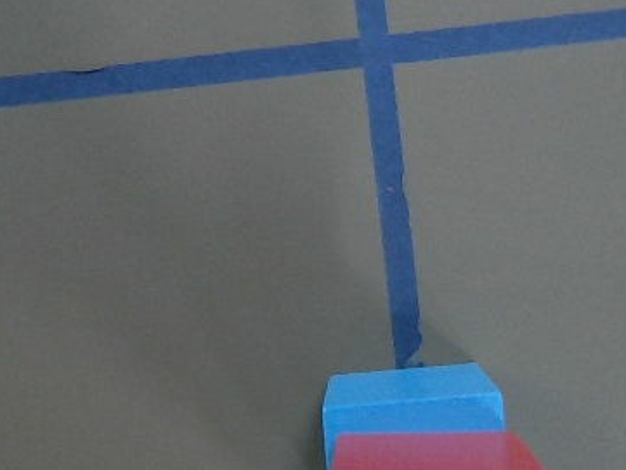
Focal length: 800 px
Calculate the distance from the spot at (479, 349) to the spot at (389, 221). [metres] Around 0.053 m
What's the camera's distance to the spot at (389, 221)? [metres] Around 0.269 m
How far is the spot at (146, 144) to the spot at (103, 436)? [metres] Around 0.098 m
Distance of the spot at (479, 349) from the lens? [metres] Around 0.267 m
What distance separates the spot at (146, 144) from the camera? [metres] Around 0.273 m
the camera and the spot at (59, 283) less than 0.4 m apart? Yes
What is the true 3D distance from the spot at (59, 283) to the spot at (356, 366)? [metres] Around 0.102 m
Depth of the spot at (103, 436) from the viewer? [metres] Around 0.276 m
